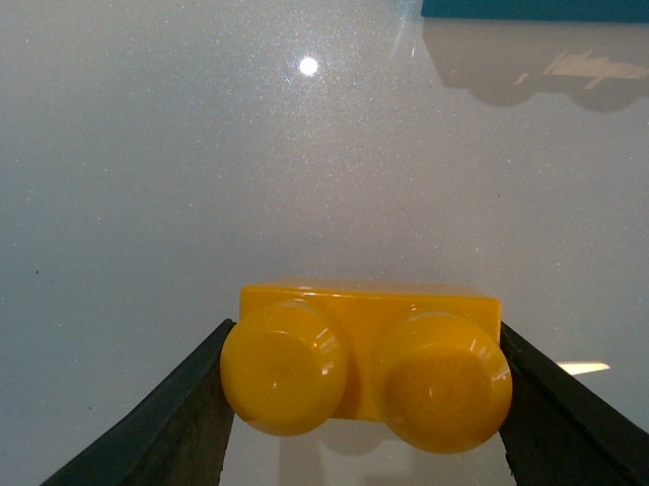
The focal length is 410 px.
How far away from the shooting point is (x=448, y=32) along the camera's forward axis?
13.7cm

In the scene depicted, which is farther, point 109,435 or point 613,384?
point 613,384

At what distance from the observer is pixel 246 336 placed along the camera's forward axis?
0.257 feet

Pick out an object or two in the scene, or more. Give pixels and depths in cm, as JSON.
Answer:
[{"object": "yellow block", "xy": [370, 315], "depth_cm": 8.8}]

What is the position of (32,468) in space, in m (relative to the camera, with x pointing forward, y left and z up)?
(0.145, 0.105, -0.079)

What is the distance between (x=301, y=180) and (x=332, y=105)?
0.028 m

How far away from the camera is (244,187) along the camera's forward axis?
0.143 meters

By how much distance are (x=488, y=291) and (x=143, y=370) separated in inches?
4.80

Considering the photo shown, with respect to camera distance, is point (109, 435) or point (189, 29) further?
point (189, 29)

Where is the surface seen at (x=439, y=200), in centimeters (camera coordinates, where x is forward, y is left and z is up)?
(13.5, -3.9, 1.6)

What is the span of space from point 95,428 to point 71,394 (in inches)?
0.61

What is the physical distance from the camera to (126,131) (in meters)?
0.149

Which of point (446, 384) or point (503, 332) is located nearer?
point (446, 384)

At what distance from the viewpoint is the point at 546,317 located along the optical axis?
129mm

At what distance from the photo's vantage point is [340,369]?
78 millimetres

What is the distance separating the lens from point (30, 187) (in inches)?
6.00

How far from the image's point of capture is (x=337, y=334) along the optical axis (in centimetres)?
8.1

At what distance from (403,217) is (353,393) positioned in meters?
0.067
